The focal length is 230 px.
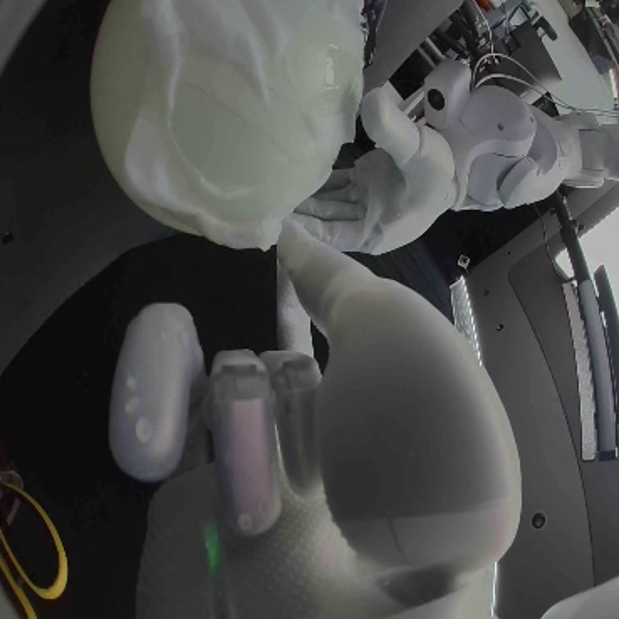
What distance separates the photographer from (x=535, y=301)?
129.1 centimetres

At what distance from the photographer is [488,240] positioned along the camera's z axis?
2157 millimetres

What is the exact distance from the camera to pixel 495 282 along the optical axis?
6.180 feet

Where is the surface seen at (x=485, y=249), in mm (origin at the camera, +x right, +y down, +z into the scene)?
(2134, -639, 2221)

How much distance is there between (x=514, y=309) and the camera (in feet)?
4.886

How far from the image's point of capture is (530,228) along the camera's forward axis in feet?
5.707

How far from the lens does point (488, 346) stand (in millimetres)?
1554

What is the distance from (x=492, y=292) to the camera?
6.095 feet

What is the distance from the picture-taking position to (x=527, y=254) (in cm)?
162.6

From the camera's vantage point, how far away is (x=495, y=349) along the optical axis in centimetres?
146.5

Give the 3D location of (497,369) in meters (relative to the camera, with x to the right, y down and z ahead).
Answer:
(1.457, 0.358, 1.352)
